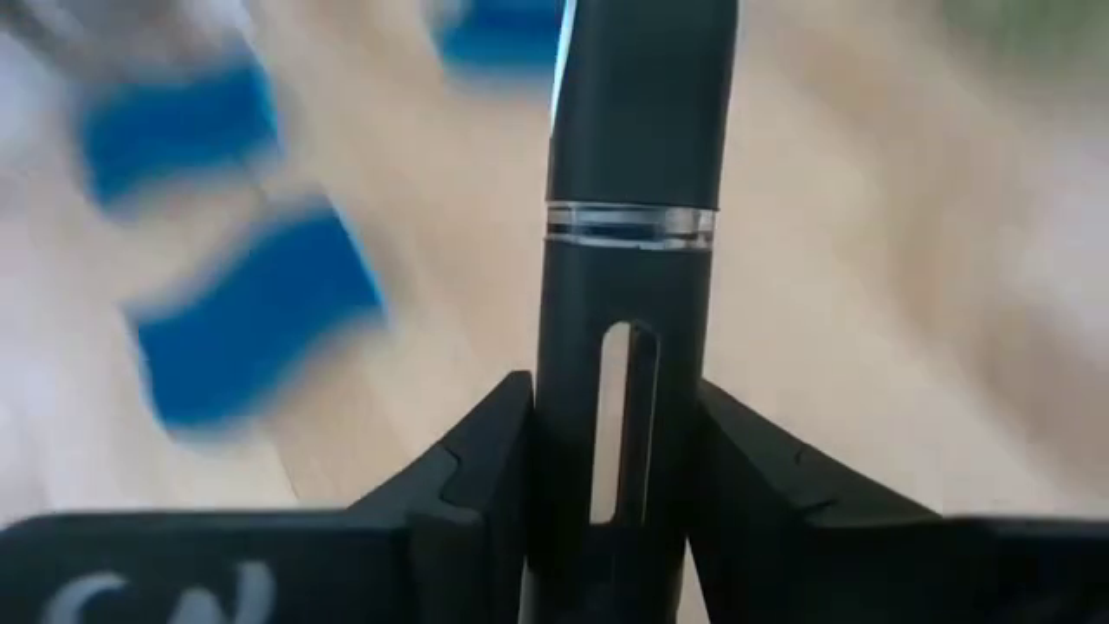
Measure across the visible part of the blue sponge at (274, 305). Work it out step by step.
Actual span ≈ 11.2 cm
Opposite edges: (151, 393), (355, 249)
Span in pixels = √((355 - 151)² + (393 - 249)²) = 250 px
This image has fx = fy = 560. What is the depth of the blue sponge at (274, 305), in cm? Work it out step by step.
Distance from the camera = focal length · actual span / span in pixels = 560 · 11.2 / 250 = 25.1 cm
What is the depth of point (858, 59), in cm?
26.5
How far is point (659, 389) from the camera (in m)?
0.08
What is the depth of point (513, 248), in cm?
25.3
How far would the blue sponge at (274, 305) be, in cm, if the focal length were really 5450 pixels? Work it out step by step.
Distance from the camera = focal length · actual span / span in pixels = 5450 · 11.2 / 250 = 244.2 cm
